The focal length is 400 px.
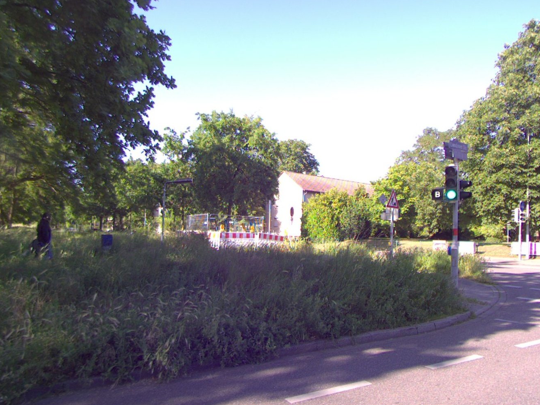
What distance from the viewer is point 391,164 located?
135 ft

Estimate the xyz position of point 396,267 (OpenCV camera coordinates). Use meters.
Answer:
(2.33, 1.16, 7.41)

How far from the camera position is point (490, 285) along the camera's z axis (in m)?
11.6

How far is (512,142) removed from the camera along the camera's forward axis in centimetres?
2828

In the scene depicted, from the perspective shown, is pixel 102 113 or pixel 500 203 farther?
pixel 500 203

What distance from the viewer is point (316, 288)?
6.58 meters

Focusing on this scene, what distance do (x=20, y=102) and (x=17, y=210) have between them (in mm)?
48789

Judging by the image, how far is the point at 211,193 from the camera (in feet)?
105

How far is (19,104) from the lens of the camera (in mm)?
6355

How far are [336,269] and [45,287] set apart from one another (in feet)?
15.1

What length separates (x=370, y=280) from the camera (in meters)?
6.83

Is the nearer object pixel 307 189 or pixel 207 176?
pixel 207 176

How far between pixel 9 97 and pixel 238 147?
1031 inches

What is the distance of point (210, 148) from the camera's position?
101 ft

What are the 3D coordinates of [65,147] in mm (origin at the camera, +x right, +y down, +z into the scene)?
(-3403, -873, 6731)

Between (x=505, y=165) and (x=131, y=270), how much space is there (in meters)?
29.8

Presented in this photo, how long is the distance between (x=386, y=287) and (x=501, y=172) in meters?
25.5

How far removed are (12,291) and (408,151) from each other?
53.2m

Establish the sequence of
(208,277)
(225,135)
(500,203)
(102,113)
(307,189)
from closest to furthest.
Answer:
(102,113) → (208,277) → (500,203) → (225,135) → (307,189)

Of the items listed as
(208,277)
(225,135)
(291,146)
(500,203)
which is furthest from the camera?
(291,146)

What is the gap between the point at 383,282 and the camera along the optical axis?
23.0 feet

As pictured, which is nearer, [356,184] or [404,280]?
[404,280]

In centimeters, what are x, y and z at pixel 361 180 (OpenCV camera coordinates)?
(1599, -360, 7097)
